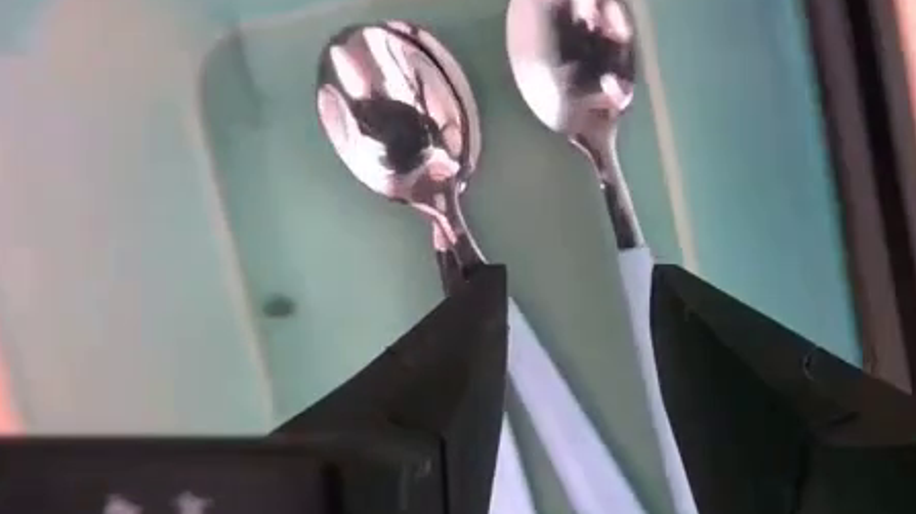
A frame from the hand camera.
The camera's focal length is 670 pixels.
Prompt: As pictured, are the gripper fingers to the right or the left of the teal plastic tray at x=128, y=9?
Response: right

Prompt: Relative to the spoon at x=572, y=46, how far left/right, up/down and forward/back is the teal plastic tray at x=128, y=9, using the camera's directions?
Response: 10.6 centimeters to the left, then 1.1 centimeters up, then 0.9 centimeters forward

